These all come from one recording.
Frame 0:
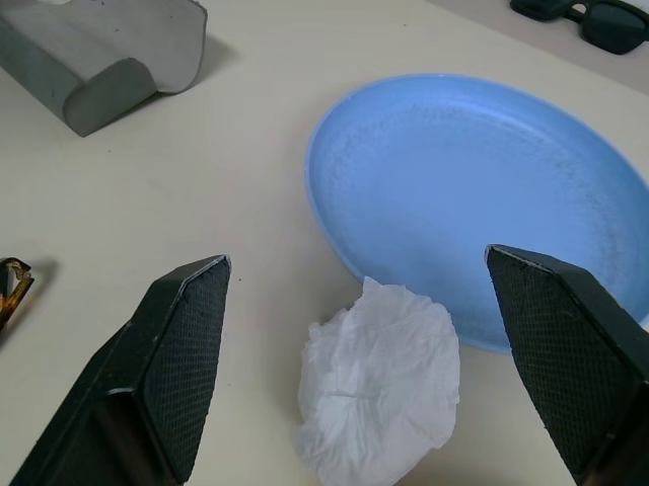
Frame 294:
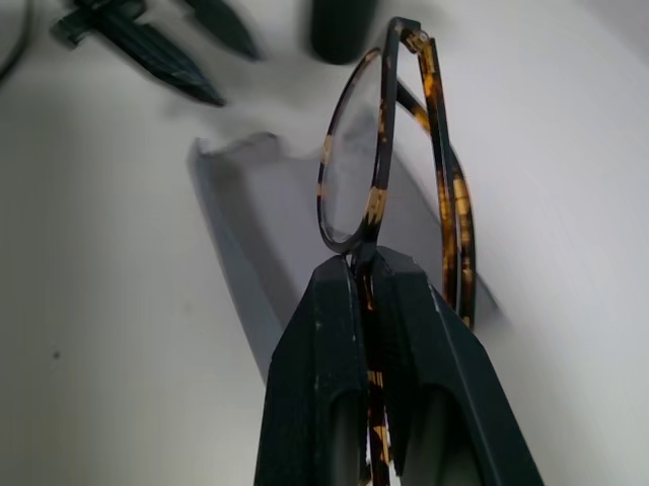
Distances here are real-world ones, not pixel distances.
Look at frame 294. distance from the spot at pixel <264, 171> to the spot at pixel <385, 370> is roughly 0.199 m
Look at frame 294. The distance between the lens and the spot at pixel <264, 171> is 0.251 m.
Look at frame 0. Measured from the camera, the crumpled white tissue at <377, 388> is 0.127 m away.
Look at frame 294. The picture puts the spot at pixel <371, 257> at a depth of 0.087 m.
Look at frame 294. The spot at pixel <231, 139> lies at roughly 0.259 m from the camera.
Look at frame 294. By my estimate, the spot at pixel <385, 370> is 0.069 m from the camera.
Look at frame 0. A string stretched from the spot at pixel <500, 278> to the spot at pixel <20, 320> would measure 0.184 m.
